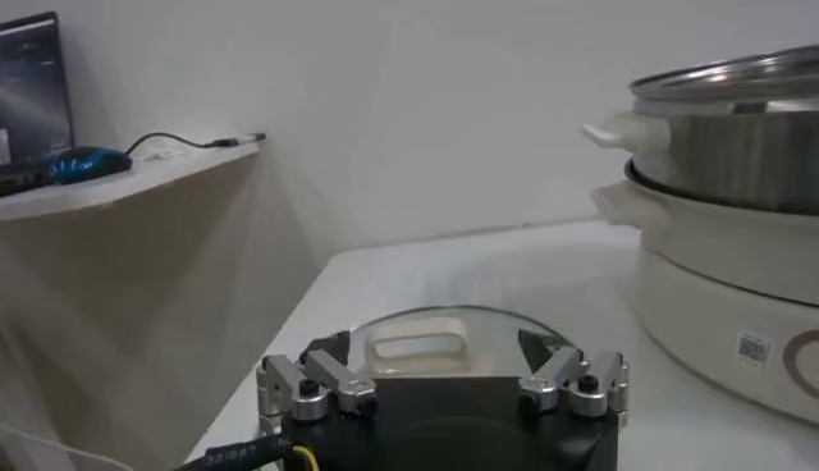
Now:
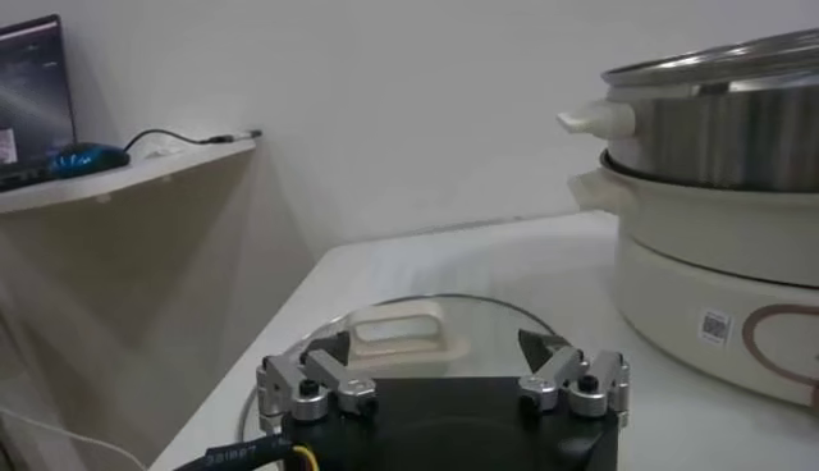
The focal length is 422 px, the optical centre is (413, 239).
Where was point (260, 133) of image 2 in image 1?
[264, 137]
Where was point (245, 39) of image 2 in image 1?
[249, 40]
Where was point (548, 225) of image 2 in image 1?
[557, 233]
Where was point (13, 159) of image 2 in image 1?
[7, 160]
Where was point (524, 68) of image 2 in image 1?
[535, 73]
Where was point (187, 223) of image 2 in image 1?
[188, 227]
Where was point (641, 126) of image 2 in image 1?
[676, 142]
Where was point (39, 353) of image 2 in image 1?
[32, 359]
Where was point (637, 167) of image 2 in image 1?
[669, 182]
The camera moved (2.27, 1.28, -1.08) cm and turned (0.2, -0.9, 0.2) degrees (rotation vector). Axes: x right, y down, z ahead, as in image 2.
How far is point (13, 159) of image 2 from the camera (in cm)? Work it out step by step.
Same point in image 1: (7, 160)
Lens distortion: small
With the camera's turn undone = (7, 160) rotated by (-0.2, 0.9, -0.2) degrees = (20, 164)
Shift in x = 20 - 13 = 7 px, too small to triangulate
Estimated depth ≈ 73.3 cm
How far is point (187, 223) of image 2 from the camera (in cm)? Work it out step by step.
Same point in image 1: (188, 227)
Lens distortion: small
With the camera's turn undone = (188, 227) rotated by (-0.2, 0.9, -0.2) degrees = (196, 229)
Shift in x = 196 - 187 = 9 px, too small to triangulate
Estimated depth ≈ 78.9 cm
